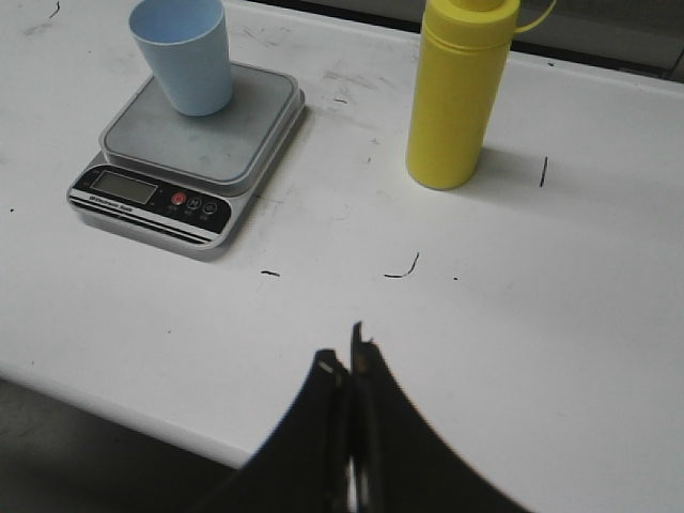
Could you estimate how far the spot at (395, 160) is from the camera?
The spot at (395, 160) appears at a camera distance of 49.3 centimeters.

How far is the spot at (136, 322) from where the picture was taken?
Along the camera's viewing axis, the spot at (136, 322) is 40.2 centimeters out.

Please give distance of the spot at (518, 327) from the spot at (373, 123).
The actual distance between the spot at (518, 327) and the spot at (373, 123) is close to 24.3 centimeters.

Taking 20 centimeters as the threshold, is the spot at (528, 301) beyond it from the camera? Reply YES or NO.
YES

